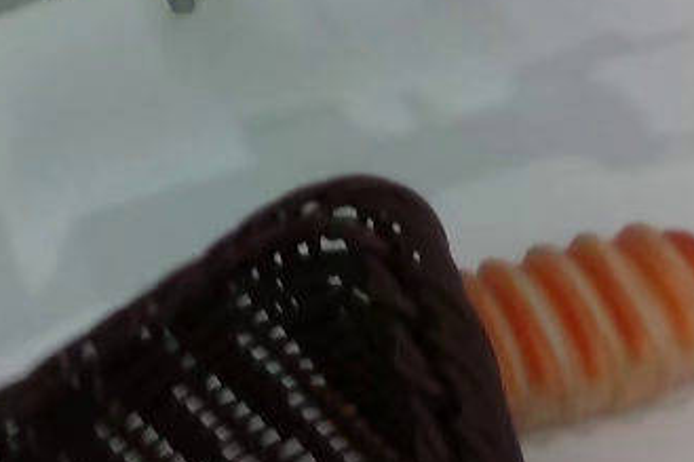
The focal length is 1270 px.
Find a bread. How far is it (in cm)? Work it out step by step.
Location: (598, 325)
Opposite edges: (588, 237), (636, 403)
Size in pixels = √((636 − 588)² + (403 − 237)²) = 173 px
Real size ≈ 6.2 cm
Depth = focal length × real size ÷ size in pixels = 1270 × 6.2 ÷ 173 = 45.5 cm
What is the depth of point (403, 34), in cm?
70.9
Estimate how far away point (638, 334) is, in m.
0.453
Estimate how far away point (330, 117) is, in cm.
65.5
